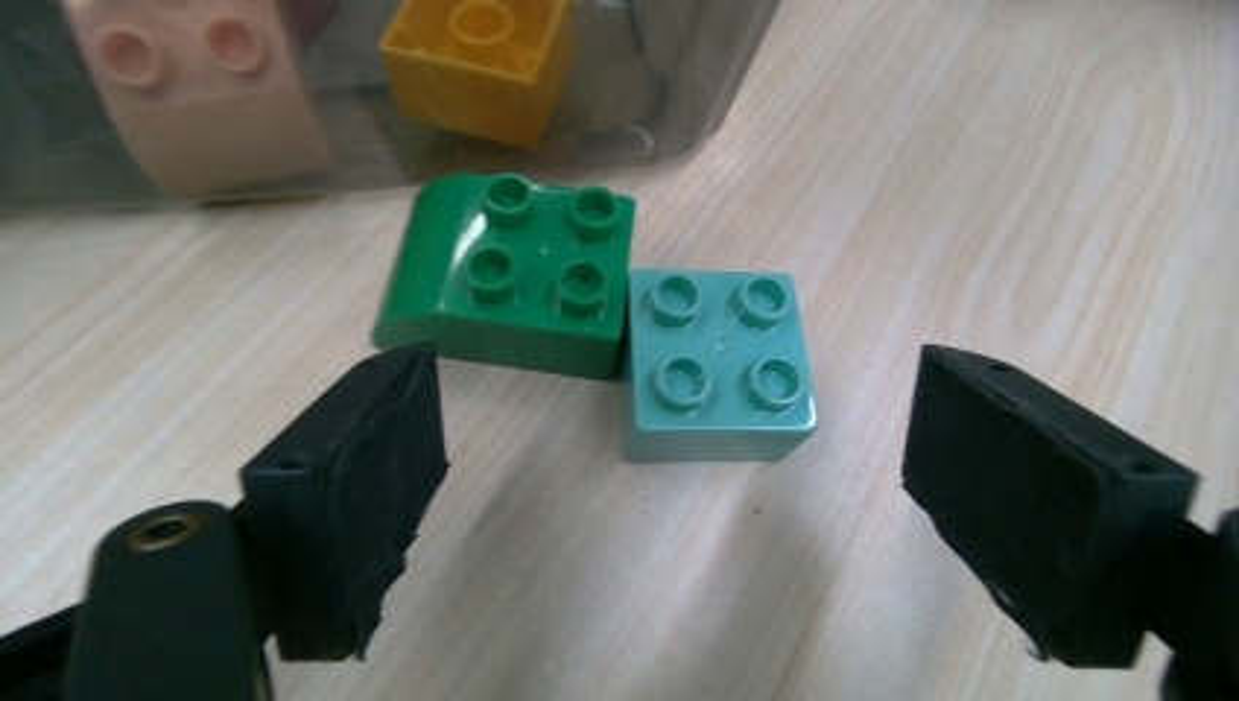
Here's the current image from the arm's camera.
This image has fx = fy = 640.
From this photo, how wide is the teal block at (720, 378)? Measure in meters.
Around 0.032 m.

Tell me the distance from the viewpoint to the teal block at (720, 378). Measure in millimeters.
Around 111 mm.

